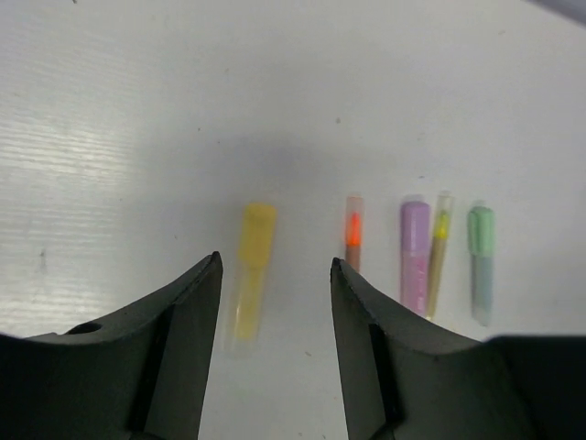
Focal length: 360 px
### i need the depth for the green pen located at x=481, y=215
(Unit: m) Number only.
0.336

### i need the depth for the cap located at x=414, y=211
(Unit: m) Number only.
0.304

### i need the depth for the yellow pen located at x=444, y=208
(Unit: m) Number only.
0.335

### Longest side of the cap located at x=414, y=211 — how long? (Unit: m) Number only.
0.043

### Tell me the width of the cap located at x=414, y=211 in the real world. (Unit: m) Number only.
0.024

